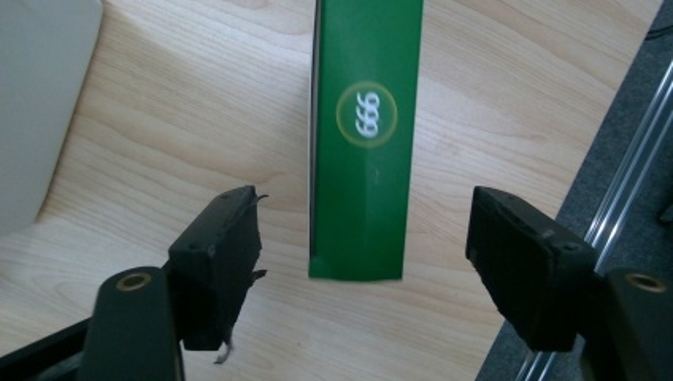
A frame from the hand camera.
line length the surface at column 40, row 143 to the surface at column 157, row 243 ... 8.6 cm
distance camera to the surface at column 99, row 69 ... 21.2 cm
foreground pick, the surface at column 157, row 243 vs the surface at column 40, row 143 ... The surface at column 40, row 143
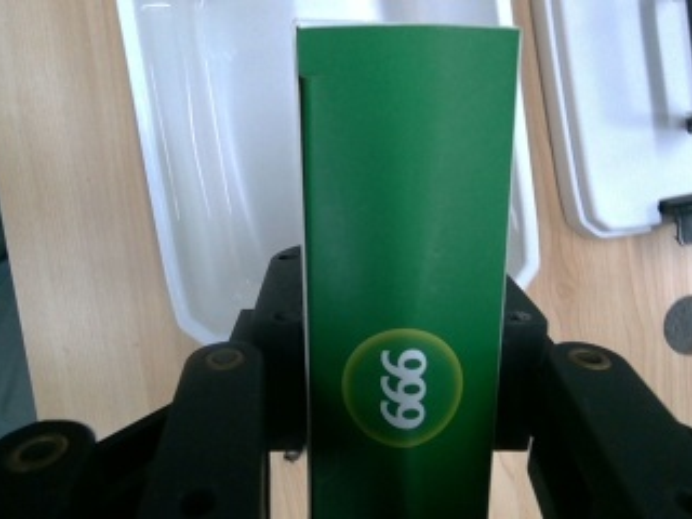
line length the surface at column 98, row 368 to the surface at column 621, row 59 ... 43.5 cm
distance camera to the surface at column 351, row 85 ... 6.2 cm
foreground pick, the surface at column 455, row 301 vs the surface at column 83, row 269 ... The surface at column 455, row 301
